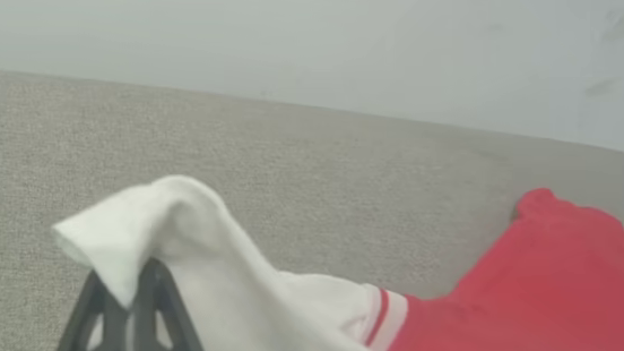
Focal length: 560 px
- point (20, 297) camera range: 200 mm
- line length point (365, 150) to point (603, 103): 605 mm
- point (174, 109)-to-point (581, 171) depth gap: 152 mm
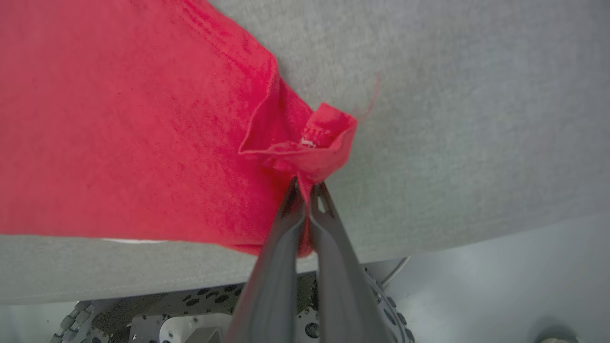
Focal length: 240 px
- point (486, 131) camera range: 116 mm
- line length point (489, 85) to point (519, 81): 14 mm
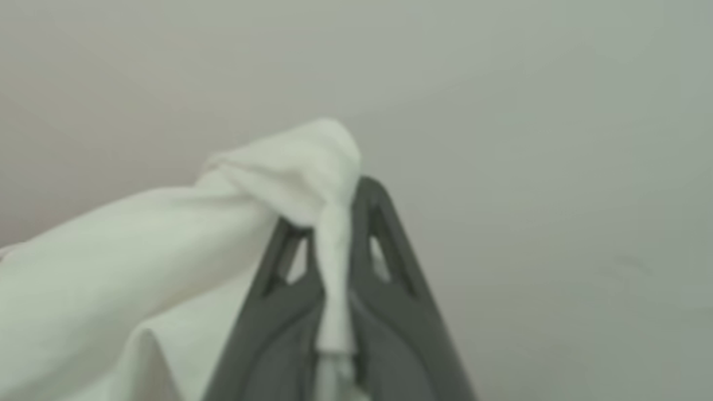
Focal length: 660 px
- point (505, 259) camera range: 338 mm
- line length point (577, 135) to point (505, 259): 78 mm
